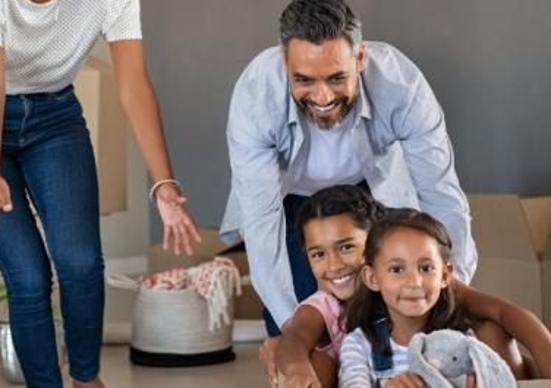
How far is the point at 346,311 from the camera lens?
89.7 inches

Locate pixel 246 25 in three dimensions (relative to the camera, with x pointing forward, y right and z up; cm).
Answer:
(502, -10, 61)

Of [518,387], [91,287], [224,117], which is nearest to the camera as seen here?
[518,387]

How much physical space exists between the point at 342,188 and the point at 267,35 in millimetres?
2546

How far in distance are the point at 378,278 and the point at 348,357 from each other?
134 millimetres

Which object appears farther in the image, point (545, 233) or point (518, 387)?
point (545, 233)

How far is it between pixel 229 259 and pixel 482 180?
83 centimetres

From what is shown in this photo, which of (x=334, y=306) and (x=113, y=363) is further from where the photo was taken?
(x=113, y=363)

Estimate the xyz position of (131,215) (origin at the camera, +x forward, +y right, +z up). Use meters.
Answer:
(7.16, -0.74, -0.11)

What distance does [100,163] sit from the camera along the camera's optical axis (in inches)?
170

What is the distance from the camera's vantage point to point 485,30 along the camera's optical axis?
4244mm

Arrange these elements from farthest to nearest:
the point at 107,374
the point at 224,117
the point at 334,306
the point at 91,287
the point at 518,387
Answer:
the point at 224,117 → the point at 107,374 → the point at 91,287 → the point at 334,306 → the point at 518,387

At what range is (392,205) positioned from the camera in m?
2.62

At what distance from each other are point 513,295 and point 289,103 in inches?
63.4

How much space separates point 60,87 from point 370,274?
0.86 meters

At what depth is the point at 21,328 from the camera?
2.73 meters

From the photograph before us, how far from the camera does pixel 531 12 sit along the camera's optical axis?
13.7ft

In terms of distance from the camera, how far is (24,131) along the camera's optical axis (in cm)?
267

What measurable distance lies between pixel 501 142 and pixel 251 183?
1.95m

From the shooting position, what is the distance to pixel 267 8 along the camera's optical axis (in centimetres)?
491

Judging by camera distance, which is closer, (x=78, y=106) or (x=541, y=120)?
(x=78, y=106)

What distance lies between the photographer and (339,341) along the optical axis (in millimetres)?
2278

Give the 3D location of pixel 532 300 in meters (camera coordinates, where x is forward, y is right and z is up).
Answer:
(3.81, 0.69, -0.29)
